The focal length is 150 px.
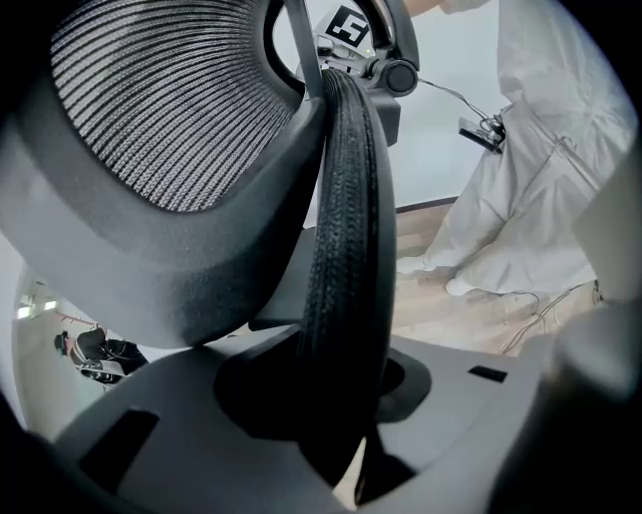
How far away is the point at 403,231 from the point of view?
96.5 cm

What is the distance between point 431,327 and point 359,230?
3.198 ft

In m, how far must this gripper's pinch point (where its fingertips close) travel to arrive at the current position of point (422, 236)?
1.053

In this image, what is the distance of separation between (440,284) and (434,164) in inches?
28.63

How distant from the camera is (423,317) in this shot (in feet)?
2.429

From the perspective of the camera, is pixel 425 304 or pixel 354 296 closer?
pixel 354 296

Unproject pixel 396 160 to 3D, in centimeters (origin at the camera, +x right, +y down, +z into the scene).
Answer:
(46.7, -60.2, 80.1)

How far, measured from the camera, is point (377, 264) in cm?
6.3

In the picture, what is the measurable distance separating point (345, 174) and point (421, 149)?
3.324ft

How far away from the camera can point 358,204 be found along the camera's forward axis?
64 millimetres

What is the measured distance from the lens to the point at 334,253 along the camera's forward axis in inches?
2.49

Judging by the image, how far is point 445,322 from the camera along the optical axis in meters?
0.678

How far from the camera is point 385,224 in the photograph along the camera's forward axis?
65 mm

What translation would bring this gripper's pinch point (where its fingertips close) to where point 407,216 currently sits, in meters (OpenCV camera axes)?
(0.611, -0.340, 0.883)

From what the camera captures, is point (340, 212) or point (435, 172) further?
point (435, 172)

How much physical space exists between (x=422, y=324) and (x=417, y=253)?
439mm

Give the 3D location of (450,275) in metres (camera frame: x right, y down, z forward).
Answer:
(0.786, 0.120, 0.758)

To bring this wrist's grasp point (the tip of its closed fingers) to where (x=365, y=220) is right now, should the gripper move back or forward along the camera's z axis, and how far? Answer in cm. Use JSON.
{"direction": "back", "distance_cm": 4.6}

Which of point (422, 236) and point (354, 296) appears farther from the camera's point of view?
point (422, 236)

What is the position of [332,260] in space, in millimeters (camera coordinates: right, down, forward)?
(4, 2, 63)

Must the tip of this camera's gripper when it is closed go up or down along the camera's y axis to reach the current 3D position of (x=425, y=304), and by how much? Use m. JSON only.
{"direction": "down", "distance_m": 0.233}

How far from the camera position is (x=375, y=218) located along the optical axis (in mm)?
64

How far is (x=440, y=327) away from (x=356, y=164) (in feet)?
3.304

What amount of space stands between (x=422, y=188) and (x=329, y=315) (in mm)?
1179

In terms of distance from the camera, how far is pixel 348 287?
62mm
